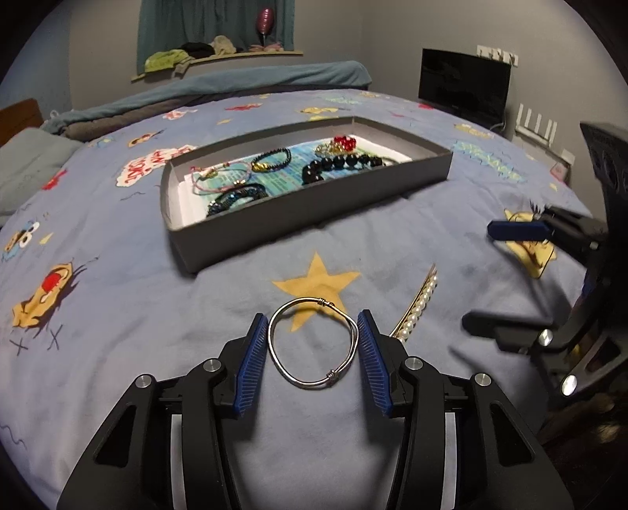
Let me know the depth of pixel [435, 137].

Roughly 0.398 m.

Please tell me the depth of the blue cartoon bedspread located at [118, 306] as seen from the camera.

Roughly 0.118 m.

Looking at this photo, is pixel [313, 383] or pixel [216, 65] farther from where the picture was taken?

Pixel [216, 65].

